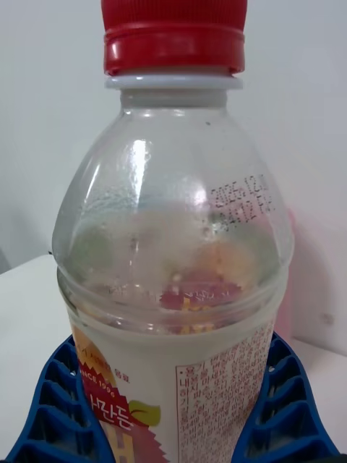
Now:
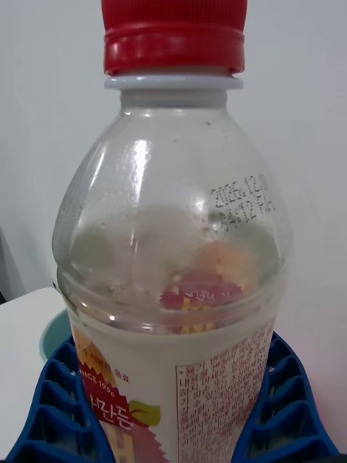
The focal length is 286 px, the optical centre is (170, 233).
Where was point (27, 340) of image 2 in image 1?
[38, 292]
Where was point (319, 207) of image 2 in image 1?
[268, 72]
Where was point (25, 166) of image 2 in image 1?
[14, 137]
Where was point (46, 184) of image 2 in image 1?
[38, 147]
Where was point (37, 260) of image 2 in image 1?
[33, 233]
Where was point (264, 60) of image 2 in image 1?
out of view
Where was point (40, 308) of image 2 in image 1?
[44, 270]
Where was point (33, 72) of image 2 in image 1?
[18, 39]
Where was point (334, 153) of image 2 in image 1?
[273, 28]
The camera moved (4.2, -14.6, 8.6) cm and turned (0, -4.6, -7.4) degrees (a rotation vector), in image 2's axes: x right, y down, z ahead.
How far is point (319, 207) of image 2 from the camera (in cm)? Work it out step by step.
Match in image 1: (268, 72)
Lens distortion: small
With the camera's turn undone = (268, 72) rotated by (0, 4.6, 7.4) degrees = (315, 82)
Disparity in y = 82 - 207 = -125 px
Pixels from centre = 82 - 233 = -151 px
Depth = (focal length * move down - pixels from centre * move ahead) / disparity = (286 * (-14.6) - (-151) * 8.6) / (-125) = (-4175.6 - (-1298.6)) / (-125) = -2877 / (-125) = 23.0 cm
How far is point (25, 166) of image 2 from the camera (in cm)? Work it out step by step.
Match in image 1: (14, 137)
Lens distortion: small
With the camera's turn undone = (14, 137) rotated by (0, 4.6, 7.4) degrees = (55, 123)
Disparity in y = 123 - 166 = -43 px
Pixels from centre = 123 - 233 = -110 px
Depth = (focal length * move down - pixels from centre * move ahead) / disparity = (286 * (-14.6) - (-110) * 8.6) / (-43) = (-4175.6 - (-946)) / (-43) = -3229.6 / (-43) = 75.1 cm
